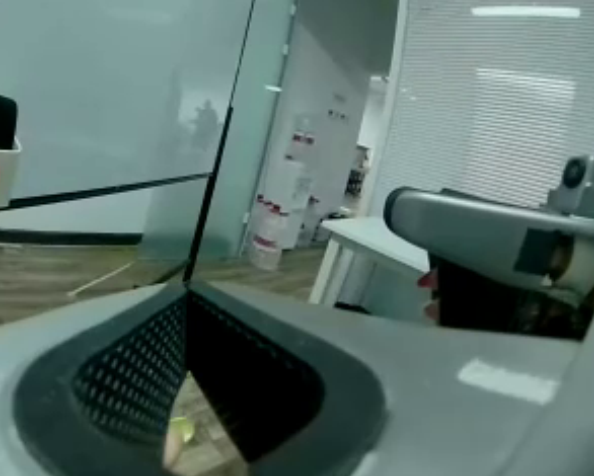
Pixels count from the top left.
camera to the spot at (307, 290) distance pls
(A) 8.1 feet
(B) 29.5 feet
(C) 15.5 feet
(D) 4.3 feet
A
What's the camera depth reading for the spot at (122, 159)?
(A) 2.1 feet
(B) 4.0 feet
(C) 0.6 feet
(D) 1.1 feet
A
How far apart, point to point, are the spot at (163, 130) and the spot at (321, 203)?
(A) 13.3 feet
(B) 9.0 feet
B
